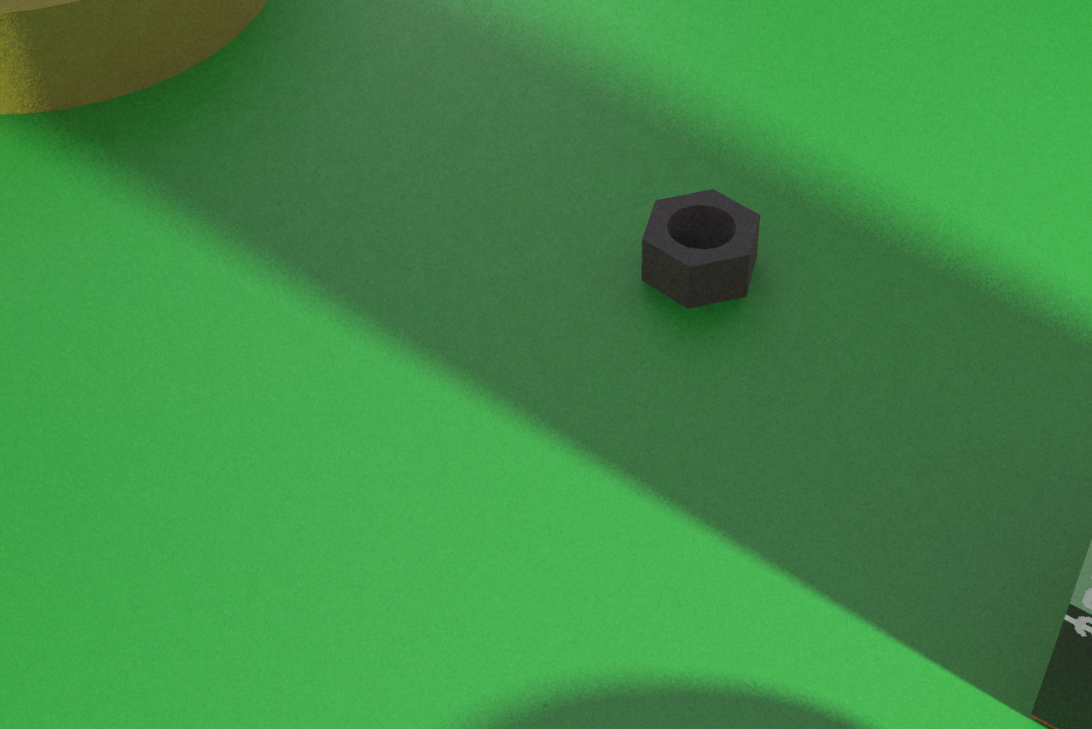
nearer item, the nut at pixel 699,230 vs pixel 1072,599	pixel 1072,599
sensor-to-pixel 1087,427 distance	9.8in
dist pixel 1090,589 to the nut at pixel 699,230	4.5in
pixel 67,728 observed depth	8.5in
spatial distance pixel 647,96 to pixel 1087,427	4.6in
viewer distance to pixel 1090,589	7.4in
